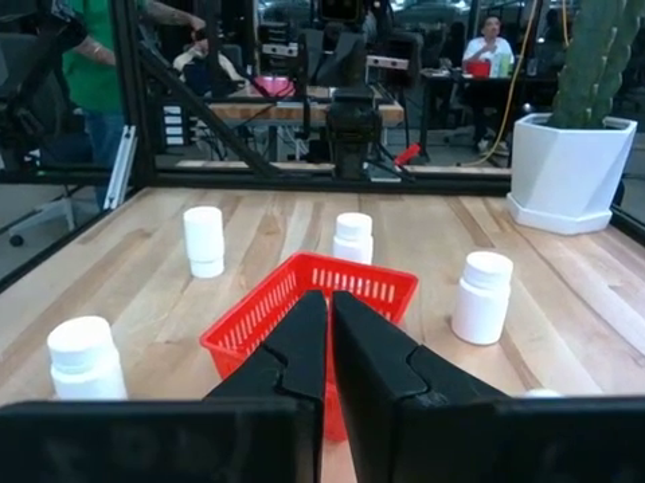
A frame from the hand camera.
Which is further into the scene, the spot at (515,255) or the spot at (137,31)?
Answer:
The spot at (137,31), by depth.
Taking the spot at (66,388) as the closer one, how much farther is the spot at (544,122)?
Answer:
My estimate is 0.357 m.
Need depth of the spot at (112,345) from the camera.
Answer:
Estimated at 0.273 m.
